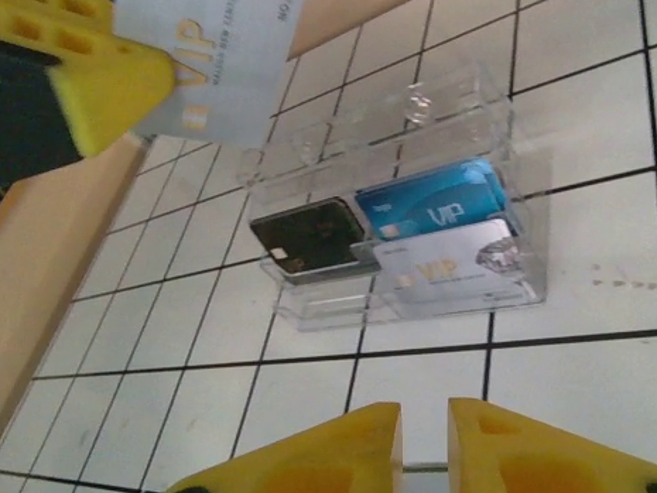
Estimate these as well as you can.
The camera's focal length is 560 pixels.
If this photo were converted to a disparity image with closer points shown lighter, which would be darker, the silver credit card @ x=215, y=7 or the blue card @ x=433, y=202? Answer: the blue card
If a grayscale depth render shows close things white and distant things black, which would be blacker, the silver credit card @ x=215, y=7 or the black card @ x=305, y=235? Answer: the black card
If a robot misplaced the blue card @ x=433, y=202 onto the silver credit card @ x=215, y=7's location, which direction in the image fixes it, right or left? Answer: right
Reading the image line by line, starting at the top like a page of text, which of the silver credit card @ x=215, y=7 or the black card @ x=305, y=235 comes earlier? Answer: the silver credit card
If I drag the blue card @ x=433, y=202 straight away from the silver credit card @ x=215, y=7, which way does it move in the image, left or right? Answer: right
